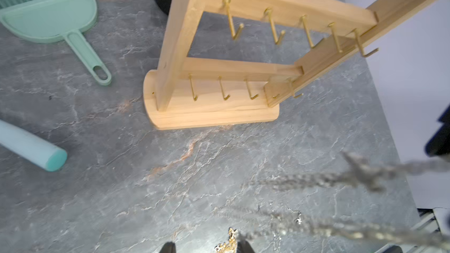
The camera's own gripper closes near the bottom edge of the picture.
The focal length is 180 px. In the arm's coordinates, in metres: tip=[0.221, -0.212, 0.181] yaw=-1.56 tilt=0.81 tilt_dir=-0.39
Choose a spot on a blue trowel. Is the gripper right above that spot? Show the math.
Blue trowel: at (1, 132)
Where the gripper would land: (157, 221)
Error right in the image ~ -0.166 m
Error up in the image ~ 0.090 m
Image right, in the arm's axes = (cos(yaw), sin(yaw)) = (cos(-1.56), sin(-1.56)) = (0.011, -1.000)
Image up, in the arm's axes = (-sin(yaw), cos(yaw)) = (1.000, 0.011)
Move = error right * image right + error up * image up = -0.166 * (0.011, -1.000) + 0.090 * (1.000, 0.011) = (0.088, 0.167) m
Goal = tip + move = (0.221, -0.212) + (0.088, 0.167) = (0.309, -0.045) m
Length of the move = sqrt(0.088**2 + 0.167**2) = 0.189 m
Lined up (within 0.02 m)? 0.189 >= 0.02, so no
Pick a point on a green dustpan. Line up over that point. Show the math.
Green dustpan: at (51, 18)
Where the gripper would land: (157, 221)
Error right in the image ~ -0.156 m
Error up in the image ~ 0.250 m
Image right, in the arm's axes = (cos(yaw), sin(yaw)) = (cos(-1.56), sin(-1.56)) = (0.011, -1.000)
Image up, in the arm's axes = (-sin(yaw), cos(yaw)) = (1.000, 0.011)
Move = error right * image right + error up * image up = -0.156 * (0.011, -1.000) + 0.250 * (1.000, 0.011) = (0.248, 0.159) m
Goal = tip + move = (0.221, -0.212) + (0.248, 0.159) = (0.469, -0.053) m
Length of the move = sqrt(0.248**2 + 0.159**2) = 0.295 m
Lined up to begin with (within 0.02 m)? 0.295 >= 0.02, so no
